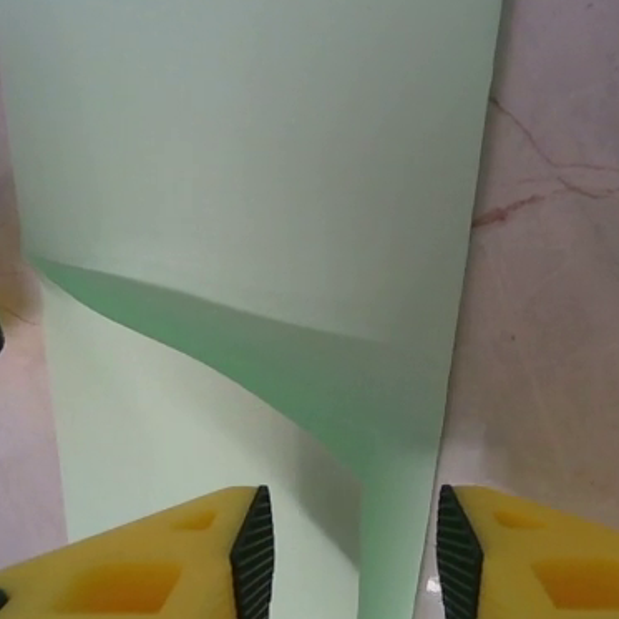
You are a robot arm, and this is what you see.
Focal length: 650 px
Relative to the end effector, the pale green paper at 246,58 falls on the left.
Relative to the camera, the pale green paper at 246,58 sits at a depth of 0.099 meters.
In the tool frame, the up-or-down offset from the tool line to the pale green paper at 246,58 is 0.058 meters up.
